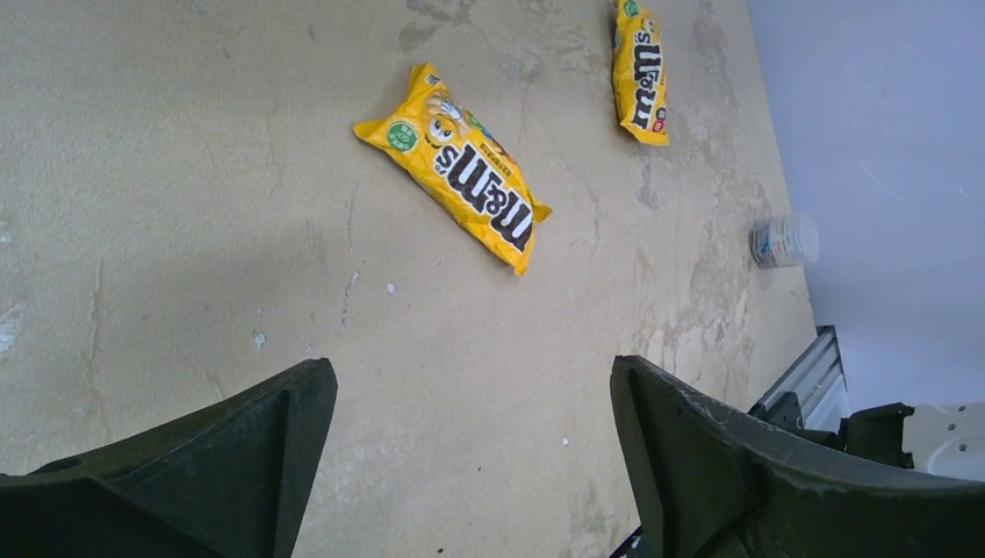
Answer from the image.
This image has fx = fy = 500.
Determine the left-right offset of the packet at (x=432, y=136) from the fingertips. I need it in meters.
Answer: Close to 0.028 meters left.
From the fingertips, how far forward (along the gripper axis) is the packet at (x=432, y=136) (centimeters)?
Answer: Looks like 15.8 centimeters.
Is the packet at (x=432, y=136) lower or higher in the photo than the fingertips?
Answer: In the photo, the packet at (x=432, y=136) appears higher than the fingertips.
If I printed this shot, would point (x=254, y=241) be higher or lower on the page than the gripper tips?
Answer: In the shot, point (x=254, y=241) appears higher than the gripper tips.
